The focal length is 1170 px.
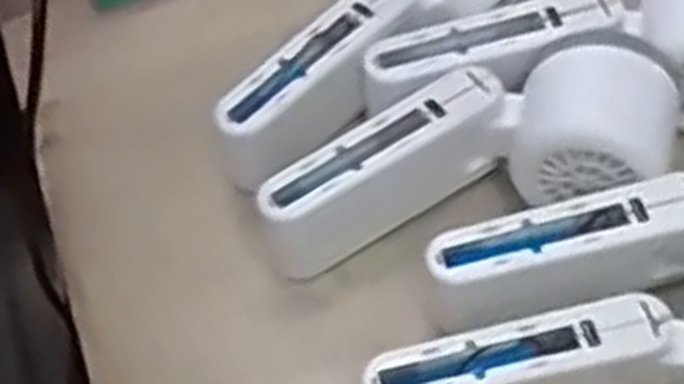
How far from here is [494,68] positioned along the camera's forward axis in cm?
45.0

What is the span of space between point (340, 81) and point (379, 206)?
0.051m

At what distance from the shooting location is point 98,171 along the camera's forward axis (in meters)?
0.483

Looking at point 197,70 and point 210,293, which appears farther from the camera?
point 197,70

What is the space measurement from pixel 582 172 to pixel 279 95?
0.117m

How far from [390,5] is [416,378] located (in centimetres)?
16.0

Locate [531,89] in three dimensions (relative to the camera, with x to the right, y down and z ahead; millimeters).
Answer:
(71, -38, 442)

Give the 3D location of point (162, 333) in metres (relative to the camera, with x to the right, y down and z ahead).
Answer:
(-0.067, 0.053, 0.435)

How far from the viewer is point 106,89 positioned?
19.87 inches

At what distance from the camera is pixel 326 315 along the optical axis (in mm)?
431

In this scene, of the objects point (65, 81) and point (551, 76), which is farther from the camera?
point (65, 81)

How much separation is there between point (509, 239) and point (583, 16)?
4.12 inches

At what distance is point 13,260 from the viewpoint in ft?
2.012

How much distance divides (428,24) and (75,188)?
15.7 centimetres

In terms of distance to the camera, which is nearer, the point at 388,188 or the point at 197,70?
the point at 388,188

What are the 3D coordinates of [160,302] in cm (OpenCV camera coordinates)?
(-6.9, 4.2, 44.4)

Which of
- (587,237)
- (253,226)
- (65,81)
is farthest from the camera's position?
(65,81)

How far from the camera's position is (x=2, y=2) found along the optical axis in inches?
20.62

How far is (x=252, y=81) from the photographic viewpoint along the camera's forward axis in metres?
0.450

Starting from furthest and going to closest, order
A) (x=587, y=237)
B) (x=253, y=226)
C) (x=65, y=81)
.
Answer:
1. (x=65, y=81)
2. (x=253, y=226)
3. (x=587, y=237)

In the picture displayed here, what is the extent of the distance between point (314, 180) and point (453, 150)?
0.183 feet

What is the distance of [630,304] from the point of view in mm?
384

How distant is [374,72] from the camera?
452 millimetres
